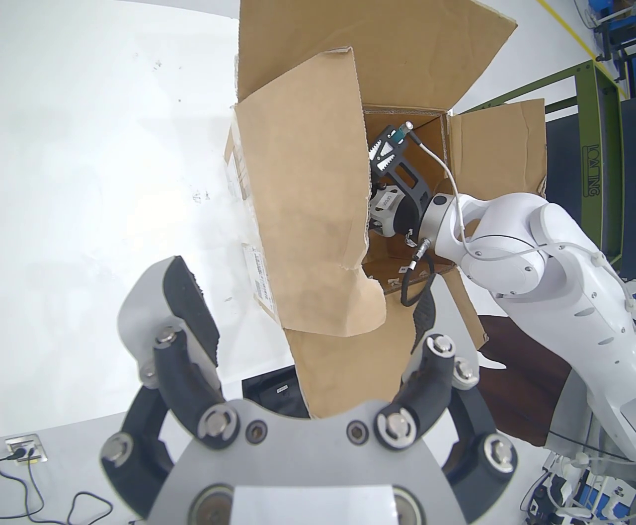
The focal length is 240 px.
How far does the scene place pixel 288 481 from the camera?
47 mm

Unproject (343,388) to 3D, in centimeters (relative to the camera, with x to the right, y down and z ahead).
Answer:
(3.8, 13.5, 25.7)

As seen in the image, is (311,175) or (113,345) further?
(113,345)

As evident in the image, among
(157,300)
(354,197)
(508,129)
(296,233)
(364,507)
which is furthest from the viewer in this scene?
(508,129)

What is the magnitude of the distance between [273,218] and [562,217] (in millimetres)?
272

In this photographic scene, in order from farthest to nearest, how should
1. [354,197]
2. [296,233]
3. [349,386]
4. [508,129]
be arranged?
[508,129] > [349,386] > [296,233] > [354,197]

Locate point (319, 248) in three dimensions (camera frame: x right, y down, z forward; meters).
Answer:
(0.009, -0.014, 0.207)

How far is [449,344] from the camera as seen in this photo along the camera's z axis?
0.264ft

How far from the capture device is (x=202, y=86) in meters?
0.34

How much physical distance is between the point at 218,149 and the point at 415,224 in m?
0.31

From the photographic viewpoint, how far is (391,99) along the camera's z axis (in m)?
0.28

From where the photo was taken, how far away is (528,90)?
30.07 inches

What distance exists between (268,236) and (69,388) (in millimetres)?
370

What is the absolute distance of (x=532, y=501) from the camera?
2.80 m

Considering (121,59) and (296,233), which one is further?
(121,59)

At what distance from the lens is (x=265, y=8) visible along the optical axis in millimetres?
164

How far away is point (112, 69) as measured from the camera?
0.29 m

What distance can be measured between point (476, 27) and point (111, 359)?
61.4 centimetres

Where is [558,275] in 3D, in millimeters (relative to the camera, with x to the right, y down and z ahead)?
(238, 10, 211)

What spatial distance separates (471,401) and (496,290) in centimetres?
23.1

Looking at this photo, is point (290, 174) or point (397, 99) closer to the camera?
point (290, 174)

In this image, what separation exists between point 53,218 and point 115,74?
21.1 centimetres

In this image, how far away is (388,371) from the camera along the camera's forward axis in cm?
27.8
